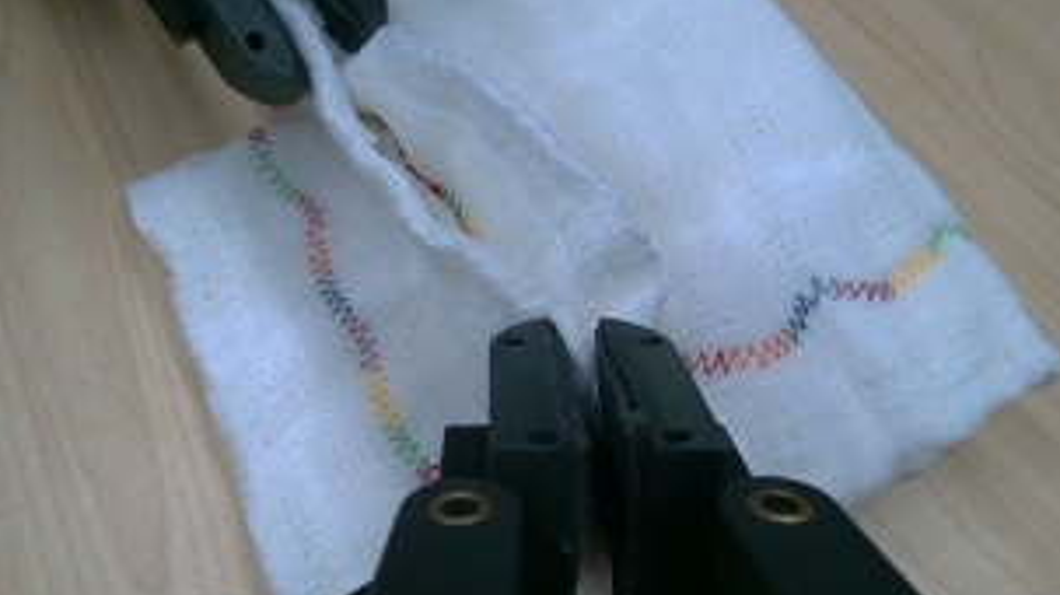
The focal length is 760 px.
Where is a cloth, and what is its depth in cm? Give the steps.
Location: (589, 148)
Endpoints: (181, 317), (913, 157)
Size in pixels = sqrt((913 - 181)^2 + (317 - 157)^2) = 749 px
True size ≈ 14.0 cm
Depth = focal length * true size / size in pixels = 760 * 14.0 / 749 = 14.2 cm
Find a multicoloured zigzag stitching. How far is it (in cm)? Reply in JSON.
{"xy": [404, 442], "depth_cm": 12.7}
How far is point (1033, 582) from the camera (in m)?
0.139
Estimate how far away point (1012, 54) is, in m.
0.207
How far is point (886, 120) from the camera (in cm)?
19.3
